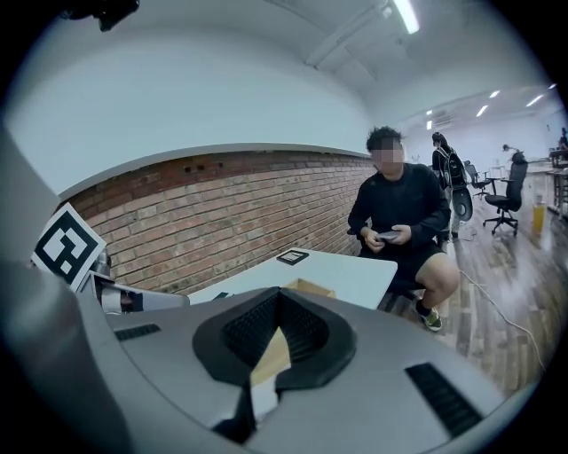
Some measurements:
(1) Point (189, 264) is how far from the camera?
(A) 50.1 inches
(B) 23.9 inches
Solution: (B) 23.9 inches
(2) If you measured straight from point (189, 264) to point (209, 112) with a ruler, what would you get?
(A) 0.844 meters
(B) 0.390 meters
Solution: (A) 0.844 meters
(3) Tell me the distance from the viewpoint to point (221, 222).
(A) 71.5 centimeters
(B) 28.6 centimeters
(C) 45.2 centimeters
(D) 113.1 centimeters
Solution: (A) 71.5 centimeters
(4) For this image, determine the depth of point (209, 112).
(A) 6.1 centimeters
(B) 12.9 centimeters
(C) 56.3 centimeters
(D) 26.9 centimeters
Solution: (C) 56.3 centimeters
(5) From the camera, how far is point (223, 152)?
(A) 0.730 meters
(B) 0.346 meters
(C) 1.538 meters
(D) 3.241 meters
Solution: (A) 0.730 meters
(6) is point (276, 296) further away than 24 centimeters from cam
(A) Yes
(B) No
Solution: (B) No
